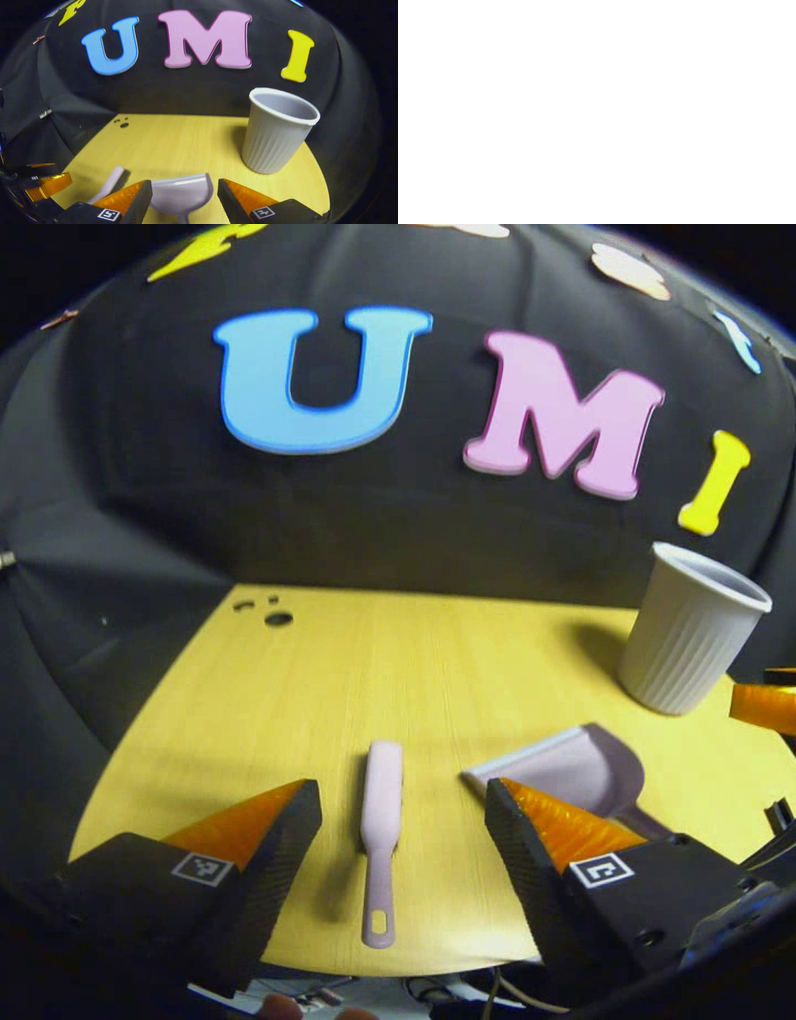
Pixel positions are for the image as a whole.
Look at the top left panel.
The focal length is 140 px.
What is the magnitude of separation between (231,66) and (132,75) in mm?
389

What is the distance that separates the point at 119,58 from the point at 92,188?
0.557m

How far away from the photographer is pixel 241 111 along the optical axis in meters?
0.577

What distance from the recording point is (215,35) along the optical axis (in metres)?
0.366

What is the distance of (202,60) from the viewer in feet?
1.413

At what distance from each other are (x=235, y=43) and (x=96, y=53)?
0.549 meters

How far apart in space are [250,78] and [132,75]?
47.2cm

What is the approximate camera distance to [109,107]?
23.19 inches

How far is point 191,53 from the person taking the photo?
0.417m

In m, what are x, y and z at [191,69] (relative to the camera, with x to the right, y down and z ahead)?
(-0.023, -0.178, 0.463)

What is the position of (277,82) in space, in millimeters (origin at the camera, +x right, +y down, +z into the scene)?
(324, -144, 456)

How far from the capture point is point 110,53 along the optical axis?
395mm

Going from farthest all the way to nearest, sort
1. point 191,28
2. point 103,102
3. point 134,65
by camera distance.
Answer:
point 103,102 > point 134,65 > point 191,28

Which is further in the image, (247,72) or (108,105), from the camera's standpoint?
(108,105)

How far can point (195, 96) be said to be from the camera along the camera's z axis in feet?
1.799

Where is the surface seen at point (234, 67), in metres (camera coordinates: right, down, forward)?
(0.129, -0.181, 0.440)

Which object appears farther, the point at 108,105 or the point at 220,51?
the point at 108,105

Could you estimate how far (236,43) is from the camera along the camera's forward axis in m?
0.377

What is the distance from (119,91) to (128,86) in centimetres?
6.6

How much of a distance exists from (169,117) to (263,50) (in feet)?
1.735

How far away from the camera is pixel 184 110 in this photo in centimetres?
59.4

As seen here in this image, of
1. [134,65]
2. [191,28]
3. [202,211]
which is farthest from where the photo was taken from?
[134,65]
